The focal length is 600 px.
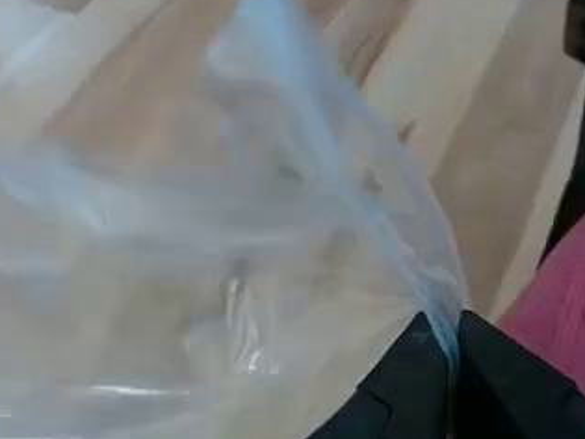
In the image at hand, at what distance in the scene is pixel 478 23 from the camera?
306mm

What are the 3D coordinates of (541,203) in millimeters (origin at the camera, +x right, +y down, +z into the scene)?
(105, -7, 242)

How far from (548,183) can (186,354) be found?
0.16 m

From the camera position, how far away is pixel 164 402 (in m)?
0.22

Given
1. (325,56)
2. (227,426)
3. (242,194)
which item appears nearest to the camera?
(227,426)

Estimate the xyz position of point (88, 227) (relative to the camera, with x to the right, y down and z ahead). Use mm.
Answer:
(-85, 4, 268)

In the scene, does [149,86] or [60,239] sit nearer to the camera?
[60,239]

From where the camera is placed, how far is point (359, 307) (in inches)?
8.87

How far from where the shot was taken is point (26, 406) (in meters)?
0.23

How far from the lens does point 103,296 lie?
250 millimetres

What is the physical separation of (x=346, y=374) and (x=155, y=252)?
96mm

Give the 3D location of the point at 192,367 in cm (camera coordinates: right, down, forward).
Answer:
(-3.6, 5.5, 22.8)

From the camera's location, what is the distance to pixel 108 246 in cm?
26.1

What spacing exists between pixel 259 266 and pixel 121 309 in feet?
0.18

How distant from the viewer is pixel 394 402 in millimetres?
69

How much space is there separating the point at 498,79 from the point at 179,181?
0.16 meters

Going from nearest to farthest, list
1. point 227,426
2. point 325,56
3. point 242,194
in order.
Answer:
point 227,426, point 242,194, point 325,56

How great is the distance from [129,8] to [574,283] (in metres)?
0.30

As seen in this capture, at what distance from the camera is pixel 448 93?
0.28 meters

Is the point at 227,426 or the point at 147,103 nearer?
the point at 227,426

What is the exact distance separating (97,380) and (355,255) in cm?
10.7

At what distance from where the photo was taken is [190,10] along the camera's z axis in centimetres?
34.1

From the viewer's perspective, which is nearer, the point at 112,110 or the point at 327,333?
the point at 327,333
